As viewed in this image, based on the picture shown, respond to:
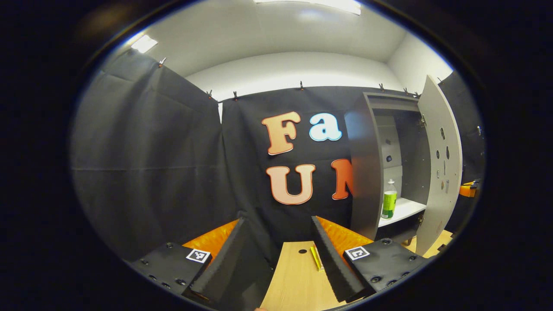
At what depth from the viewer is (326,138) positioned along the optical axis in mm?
915

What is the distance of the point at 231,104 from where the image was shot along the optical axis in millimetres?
1041

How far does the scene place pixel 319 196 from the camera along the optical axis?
883mm

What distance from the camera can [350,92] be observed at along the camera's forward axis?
3.047 ft

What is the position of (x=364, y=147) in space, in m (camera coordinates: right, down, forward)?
(0.427, -0.050, 0.562)

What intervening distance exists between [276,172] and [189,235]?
27.66 inches

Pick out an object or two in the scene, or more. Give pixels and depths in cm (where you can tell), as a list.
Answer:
- wooden table [298, 276]
- clear bottle [389, 200]
- grey cabinet [366, 168]: 56.0 cm
- small yellow strip [316, 258]
- cabinet door [440, 164]

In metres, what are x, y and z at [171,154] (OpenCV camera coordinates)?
(-0.471, -0.014, 0.496)

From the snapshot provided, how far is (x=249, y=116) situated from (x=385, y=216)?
114.3 centimetres

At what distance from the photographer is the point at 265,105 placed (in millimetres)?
1026

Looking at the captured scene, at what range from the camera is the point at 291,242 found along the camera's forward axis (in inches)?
33.48

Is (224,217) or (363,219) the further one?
(224,217)

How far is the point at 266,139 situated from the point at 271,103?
0.35 metres

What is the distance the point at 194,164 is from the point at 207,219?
352mm

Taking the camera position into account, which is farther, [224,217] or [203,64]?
[203,64]

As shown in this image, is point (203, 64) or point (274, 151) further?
point (203, 64)

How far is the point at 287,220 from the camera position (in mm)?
927

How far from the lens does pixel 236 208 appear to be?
3.053ft
